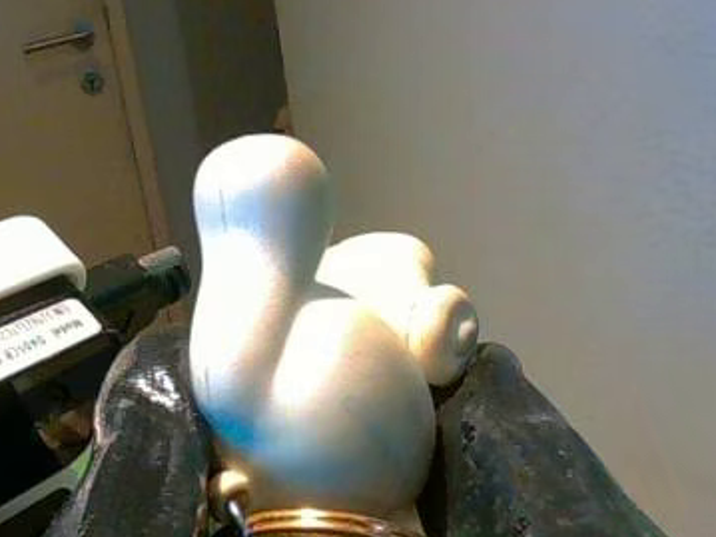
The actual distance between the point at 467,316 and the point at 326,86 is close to 858mm.
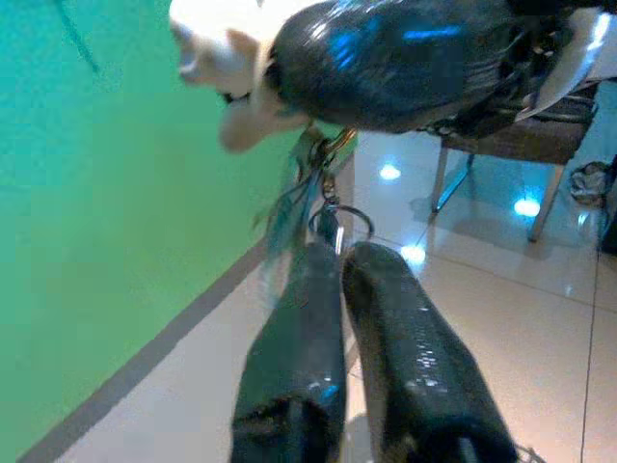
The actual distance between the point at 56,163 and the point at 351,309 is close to 262mm.
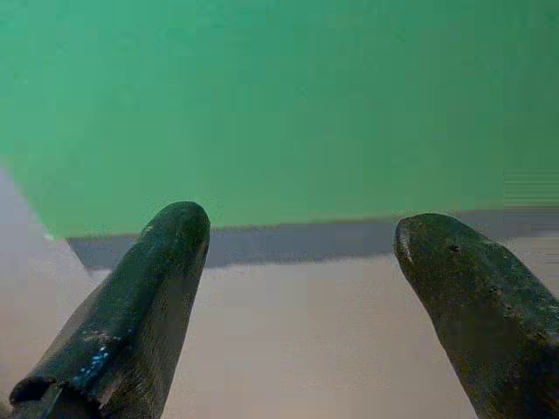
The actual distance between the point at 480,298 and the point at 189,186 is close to 268mm.
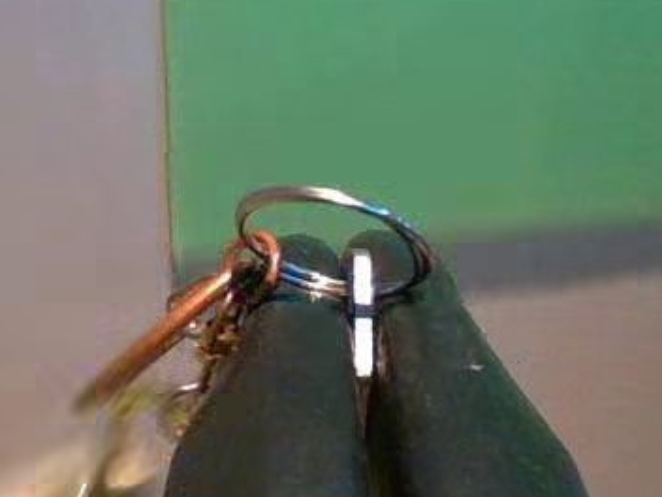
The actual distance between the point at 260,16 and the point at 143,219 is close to 113mm.
